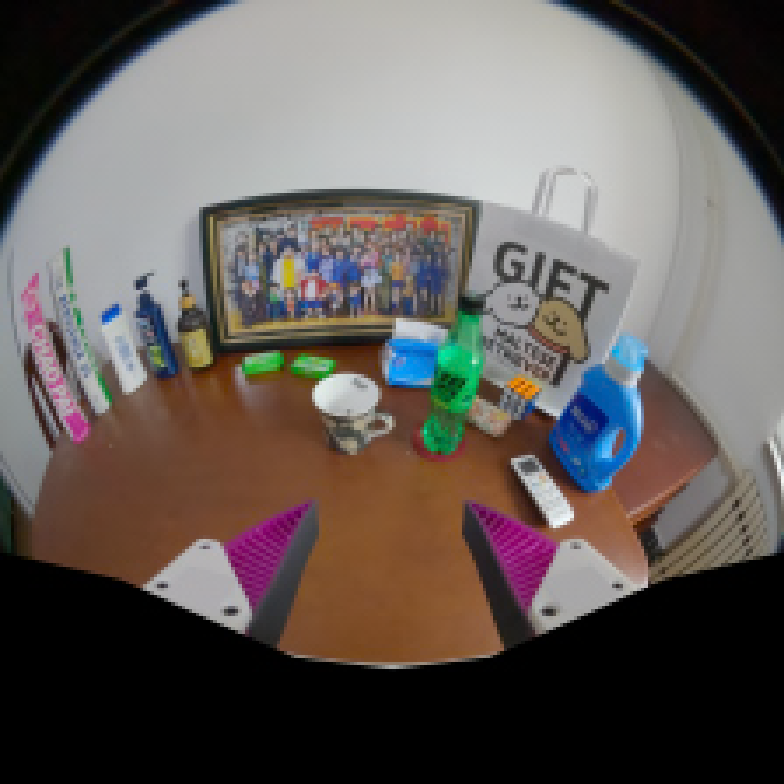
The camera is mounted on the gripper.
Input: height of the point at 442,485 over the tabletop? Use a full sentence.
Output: Relative to the tabletop, the height of the point at 442,485 is 0.0 inches.
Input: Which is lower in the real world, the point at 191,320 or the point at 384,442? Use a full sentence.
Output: Of the point at 191,320 and the point at 384,442, the point at 384,442 is lower.
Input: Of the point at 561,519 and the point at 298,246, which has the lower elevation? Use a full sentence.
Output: The one that's lower is the point at 561,519.
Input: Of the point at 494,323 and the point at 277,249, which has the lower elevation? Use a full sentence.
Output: Of the point at 494,323 and the point at 277,249, the point at 494,323 is lower.
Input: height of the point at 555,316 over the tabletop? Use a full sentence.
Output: The point at 555,316 is 7.6 inches above the tabletop.
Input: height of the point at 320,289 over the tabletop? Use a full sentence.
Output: Measured up from the tabletop, the point at 320,289 is at 5.3 inches.
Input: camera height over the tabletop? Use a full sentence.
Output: The camera is 14.5 inches above the tabletop.
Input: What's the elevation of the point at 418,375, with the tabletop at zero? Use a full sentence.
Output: The point at 418,375 is 1.1 inches above the tabletop.
